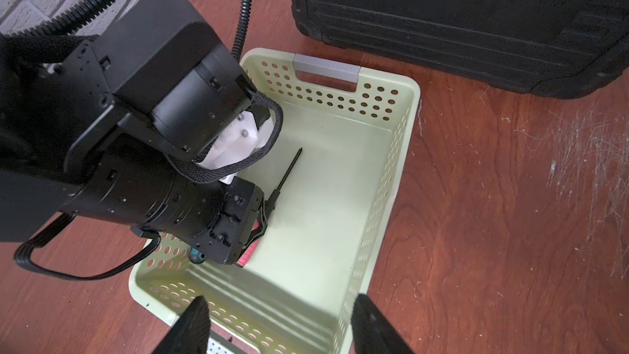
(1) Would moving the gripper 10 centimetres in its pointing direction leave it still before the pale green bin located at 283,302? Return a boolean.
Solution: true
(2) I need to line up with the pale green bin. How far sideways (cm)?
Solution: 0.4 centimetres left
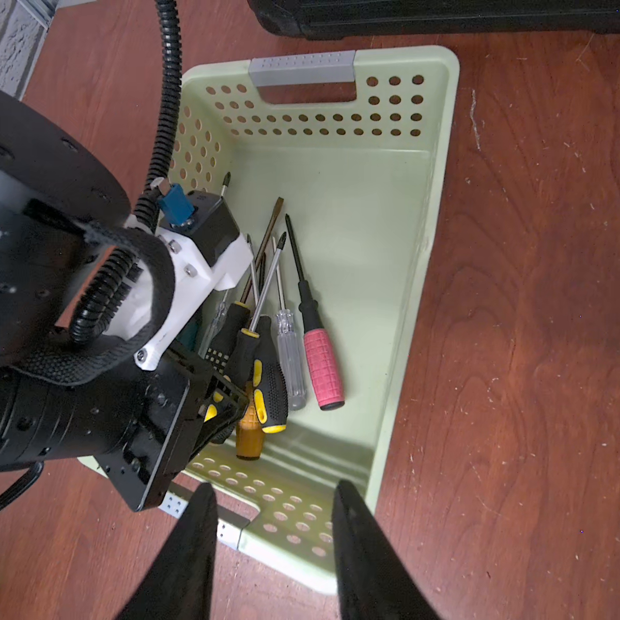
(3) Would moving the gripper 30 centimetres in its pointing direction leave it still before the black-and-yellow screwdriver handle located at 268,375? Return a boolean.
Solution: false
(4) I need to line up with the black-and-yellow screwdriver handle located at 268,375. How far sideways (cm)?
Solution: 1.2 centimetres left
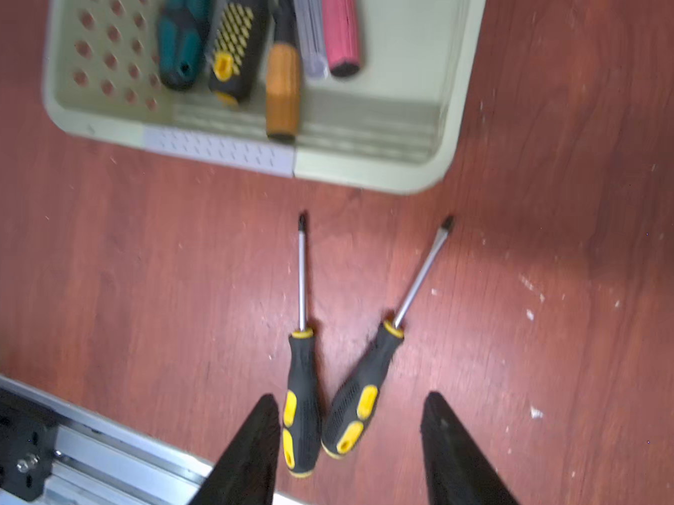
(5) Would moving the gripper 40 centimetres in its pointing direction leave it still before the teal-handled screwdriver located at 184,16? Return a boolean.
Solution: false
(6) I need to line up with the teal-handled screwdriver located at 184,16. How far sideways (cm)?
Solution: 11.6 centimetres left
